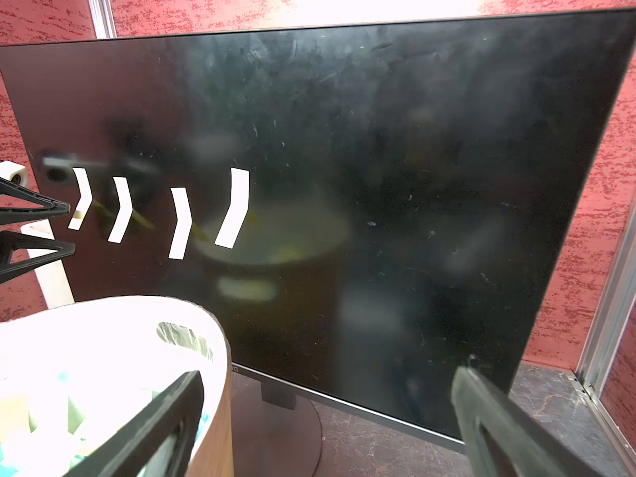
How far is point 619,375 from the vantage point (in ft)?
1.622

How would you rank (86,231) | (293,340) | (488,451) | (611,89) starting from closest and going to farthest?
(488,451), (611,89), (293,340), (86,231)

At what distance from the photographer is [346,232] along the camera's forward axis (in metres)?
0.247

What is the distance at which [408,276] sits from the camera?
23.9 centimetres

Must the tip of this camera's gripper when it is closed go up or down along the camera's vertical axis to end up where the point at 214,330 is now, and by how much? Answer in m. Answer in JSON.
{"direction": "down", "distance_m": 0.028}

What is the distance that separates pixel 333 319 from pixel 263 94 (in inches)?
8.37

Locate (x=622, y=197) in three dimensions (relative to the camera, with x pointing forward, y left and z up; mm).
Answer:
(453, -537, 68)

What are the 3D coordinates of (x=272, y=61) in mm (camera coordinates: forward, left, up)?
(222, 38, 138)

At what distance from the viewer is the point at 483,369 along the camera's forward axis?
0.242 m

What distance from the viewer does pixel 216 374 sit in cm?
20.3

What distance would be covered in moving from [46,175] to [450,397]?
564mm

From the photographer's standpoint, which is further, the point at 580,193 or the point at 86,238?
the point at 86,238

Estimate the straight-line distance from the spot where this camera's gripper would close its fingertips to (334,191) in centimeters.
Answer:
16.8

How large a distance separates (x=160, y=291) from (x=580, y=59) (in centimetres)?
46.1

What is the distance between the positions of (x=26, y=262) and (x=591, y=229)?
88.6 centimetres

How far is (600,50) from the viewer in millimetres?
153

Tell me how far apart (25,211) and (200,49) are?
0.259 meters

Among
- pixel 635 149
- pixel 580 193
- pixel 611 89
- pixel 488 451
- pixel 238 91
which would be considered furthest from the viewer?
pixel 635 149

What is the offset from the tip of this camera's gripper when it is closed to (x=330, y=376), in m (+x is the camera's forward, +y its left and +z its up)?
(0.215, -0.012, -0.099)

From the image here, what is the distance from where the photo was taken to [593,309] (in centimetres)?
52.2

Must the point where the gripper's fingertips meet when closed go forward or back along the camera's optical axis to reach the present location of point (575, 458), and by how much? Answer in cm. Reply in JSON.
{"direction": "back", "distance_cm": 4.0}

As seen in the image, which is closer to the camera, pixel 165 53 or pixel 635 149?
pixel 165 53

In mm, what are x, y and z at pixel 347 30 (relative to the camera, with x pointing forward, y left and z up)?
(196, -22, 145)

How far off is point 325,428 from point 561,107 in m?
0.510

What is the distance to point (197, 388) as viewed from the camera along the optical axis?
0.306 ft

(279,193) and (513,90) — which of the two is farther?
(279,193)

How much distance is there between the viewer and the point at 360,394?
0.304 meters
